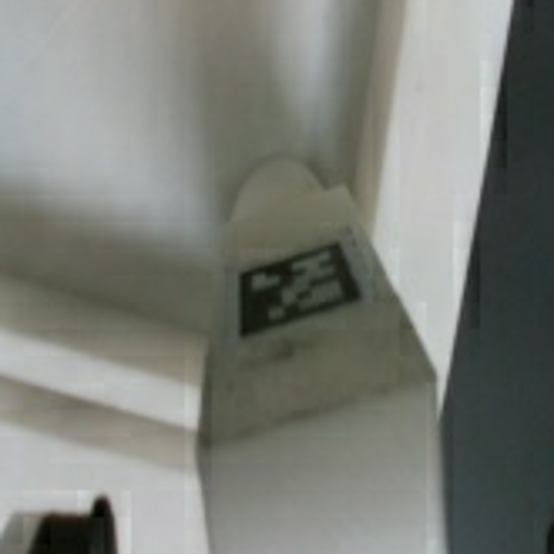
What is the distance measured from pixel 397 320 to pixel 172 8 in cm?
9.2

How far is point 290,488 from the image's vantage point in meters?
0.072

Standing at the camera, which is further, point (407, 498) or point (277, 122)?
point (277, 122)

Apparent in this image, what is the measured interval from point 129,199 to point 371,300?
89 millimetres

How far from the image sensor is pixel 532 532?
18.8 cm

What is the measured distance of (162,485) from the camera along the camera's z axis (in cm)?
14.1

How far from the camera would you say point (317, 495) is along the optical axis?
7.2 cm

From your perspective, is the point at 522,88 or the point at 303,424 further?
the point at 522,88

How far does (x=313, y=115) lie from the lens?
15.5 centimetres

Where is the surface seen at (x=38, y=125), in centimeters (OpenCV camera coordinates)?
(-6.5, -2.3, 14.8)

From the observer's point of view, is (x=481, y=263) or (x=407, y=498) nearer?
(x=407, y=498)

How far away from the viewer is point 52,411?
13.5 centimetres

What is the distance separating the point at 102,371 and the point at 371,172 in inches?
2.98

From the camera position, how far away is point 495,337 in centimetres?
17.5

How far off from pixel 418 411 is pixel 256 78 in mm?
95

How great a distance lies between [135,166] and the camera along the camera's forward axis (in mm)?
152

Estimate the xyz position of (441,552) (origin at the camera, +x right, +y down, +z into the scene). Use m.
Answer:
(0.023, 0.022, 0.075)

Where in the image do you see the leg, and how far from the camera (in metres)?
(313, 371), 0.078 metres
